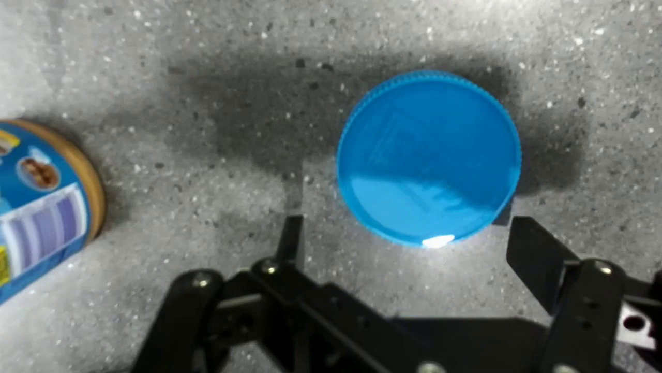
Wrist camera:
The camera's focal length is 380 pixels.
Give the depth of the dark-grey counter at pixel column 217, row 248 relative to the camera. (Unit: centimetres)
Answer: about 19.7 cm
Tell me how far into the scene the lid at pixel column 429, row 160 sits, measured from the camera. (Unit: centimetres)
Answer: about 13.6 cm
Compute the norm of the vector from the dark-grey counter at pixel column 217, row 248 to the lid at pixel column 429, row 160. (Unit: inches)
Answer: about 4.7 in
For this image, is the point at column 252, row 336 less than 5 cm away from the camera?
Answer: no
